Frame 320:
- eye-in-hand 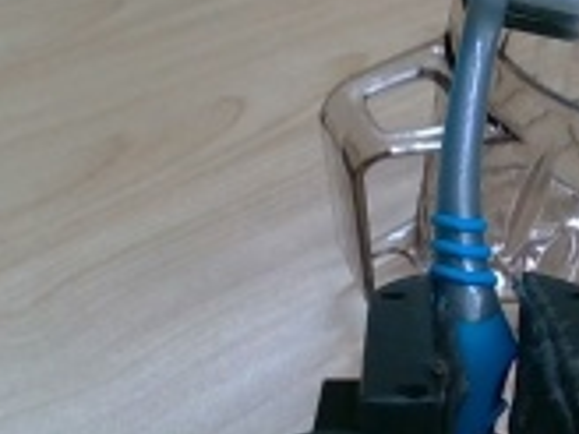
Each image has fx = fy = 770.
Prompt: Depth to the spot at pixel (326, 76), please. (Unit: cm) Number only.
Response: 28.5

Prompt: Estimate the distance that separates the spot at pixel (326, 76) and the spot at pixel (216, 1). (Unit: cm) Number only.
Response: 5.4

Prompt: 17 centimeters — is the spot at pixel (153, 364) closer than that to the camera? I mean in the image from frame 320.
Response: Nope

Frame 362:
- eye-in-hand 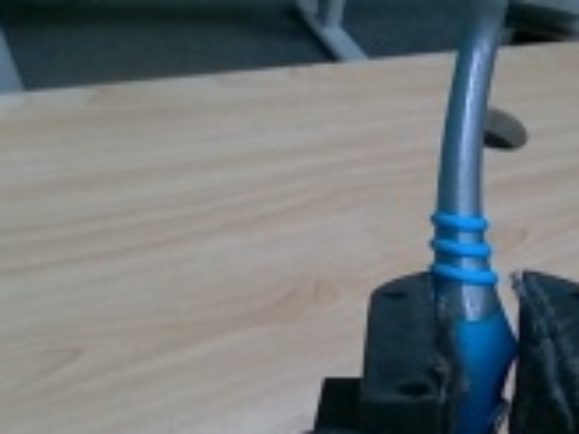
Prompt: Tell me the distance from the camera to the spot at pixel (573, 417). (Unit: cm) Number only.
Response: 7.4

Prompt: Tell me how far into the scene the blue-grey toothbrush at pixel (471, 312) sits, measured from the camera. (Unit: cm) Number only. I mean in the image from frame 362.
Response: 10.0

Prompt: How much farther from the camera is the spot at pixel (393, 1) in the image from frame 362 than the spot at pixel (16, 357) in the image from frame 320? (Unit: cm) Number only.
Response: 193.2

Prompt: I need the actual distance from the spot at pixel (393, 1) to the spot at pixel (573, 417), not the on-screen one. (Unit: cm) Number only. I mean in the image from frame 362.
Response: 218.4

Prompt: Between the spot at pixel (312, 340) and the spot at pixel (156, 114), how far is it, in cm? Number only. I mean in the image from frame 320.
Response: 9.9

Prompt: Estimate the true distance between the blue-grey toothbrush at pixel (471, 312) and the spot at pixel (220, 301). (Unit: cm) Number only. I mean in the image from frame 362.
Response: 23.7

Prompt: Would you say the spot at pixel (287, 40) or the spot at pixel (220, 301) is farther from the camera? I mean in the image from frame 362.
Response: spot at pixel (287, 40)

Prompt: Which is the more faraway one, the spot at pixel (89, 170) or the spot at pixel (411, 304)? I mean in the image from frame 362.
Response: spot at pixel (89, 170)

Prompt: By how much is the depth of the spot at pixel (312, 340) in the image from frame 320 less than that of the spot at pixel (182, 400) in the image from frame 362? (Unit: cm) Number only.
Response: 6.4

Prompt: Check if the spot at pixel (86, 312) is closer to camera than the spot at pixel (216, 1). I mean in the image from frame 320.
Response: Yep

